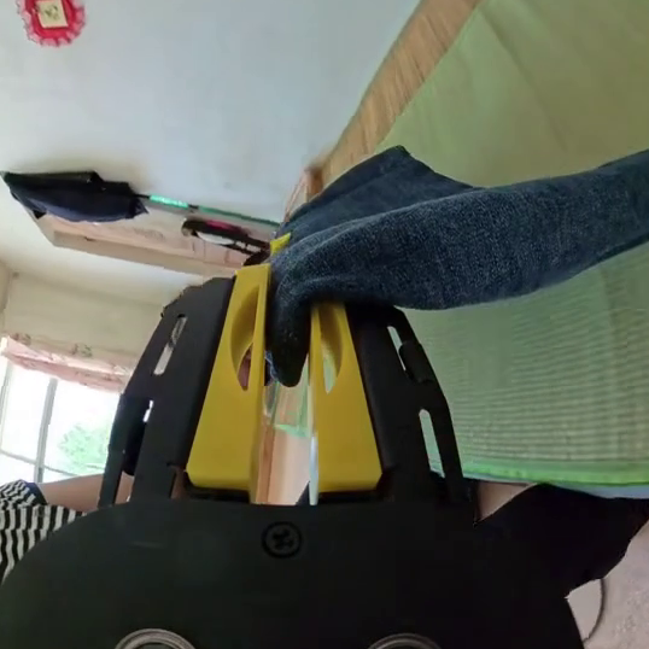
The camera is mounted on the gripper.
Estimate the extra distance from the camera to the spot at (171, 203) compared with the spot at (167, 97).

Just about 2.8 ft.

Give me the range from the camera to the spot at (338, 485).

About 0.2 ft from the camera.

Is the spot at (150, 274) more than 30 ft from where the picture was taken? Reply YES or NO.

NO

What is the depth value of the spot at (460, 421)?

Roughly 2.0 ft from the viewpoint.

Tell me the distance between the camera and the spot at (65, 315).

Estimated at 12.7 ft.

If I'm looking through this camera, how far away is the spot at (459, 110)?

About 2.4 ft.

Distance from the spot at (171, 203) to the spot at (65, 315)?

Around 10.6 ft.

